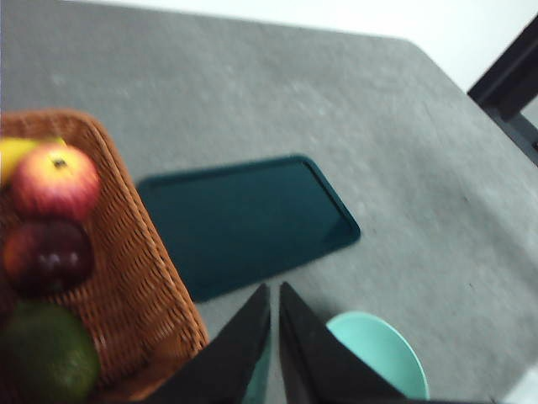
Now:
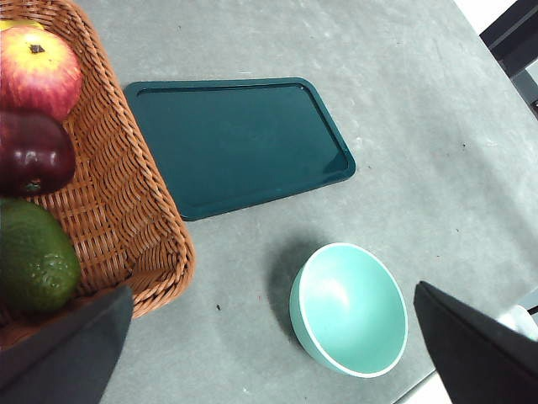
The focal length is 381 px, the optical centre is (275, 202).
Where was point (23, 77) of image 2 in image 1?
[48, 190]
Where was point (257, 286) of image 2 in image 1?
[273, 364]
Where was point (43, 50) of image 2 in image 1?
[64, 163]
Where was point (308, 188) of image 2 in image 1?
[316, 259]
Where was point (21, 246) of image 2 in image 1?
[46, 347]
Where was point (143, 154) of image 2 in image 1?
[156, 246]
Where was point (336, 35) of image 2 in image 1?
[330, 112]
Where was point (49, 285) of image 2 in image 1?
[70, 385]
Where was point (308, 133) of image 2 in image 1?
[311, 204]
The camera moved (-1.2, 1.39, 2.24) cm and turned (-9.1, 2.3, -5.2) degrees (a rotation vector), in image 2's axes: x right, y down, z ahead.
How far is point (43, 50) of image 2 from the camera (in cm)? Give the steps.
Same point in image 1: (64, 163)
Lens distortion: small
Without the rotation = (64, 163) rotated by (9.1, -2.3, 5.2) degrees = (43, 78)
Disparity in y = 78 - 50 = 28 px
Pixels from centre = 78 - 202 = -124 px
Depth = (focal length · move down - pixels from centre · move ahead) / disparity = (381 · 1.39 - (-124) · 2.24) / 28 = (529.59 - (-277.76)) / 28 = 807.35 / 28 = 28.8 cm
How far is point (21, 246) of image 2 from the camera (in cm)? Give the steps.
Same point in image 1: (46, 347)
Lens distortion: small
Without the rotation = (46, 347) rotated by (9.1, -2.3, 5.2) degrees = (26, 263)
Disparity in y = 263 - 246 = 17 px
Pixels from centre = 263 - 202 = 61 px
Depth = (focal length · move down - pixels from centre · move ahead) / disparity = (381 · 1.39 - 61 · 2.24) / 17 = (529.59 - 136.64) / 17 = 392.95 / 17 = 23.1 cm
